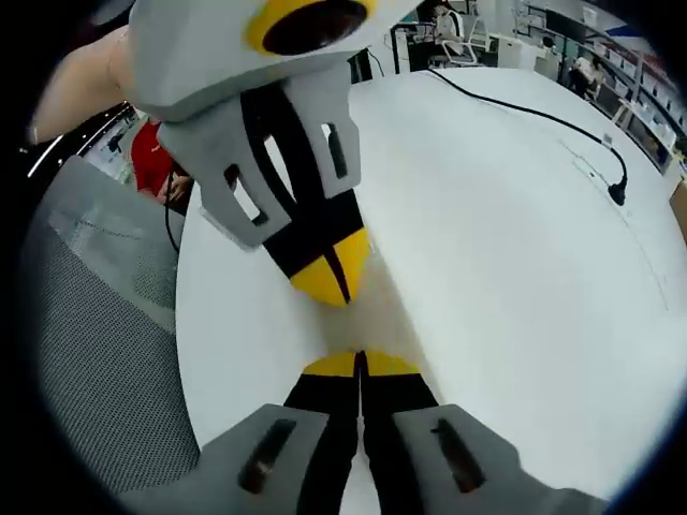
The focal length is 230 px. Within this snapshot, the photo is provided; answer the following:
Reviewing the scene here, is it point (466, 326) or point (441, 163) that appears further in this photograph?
point (441, 163)

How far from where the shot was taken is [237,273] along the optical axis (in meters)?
0.207

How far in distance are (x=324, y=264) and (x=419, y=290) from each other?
8.6cm

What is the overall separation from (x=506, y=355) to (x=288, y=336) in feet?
0.542

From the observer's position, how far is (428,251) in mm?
179

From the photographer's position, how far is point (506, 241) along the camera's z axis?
0.549 feet

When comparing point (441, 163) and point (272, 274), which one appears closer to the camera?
point (272, 274)

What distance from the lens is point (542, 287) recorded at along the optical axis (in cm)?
13.9

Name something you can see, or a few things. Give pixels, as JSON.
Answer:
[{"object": "cable", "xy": [537, 113]}]

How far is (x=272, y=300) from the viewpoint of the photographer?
183mm

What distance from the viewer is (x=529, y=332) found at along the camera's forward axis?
125 mm

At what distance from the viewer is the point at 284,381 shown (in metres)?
0.145

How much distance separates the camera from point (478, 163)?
222mm

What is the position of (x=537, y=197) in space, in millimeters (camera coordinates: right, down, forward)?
(197, -58, 183)

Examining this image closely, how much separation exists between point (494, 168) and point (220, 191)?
26.4cm

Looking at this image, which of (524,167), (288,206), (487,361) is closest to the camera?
(288,206)

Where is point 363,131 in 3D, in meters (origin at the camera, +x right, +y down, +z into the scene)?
(0.012, -0.173, 0.297)

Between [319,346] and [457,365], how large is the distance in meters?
0.100
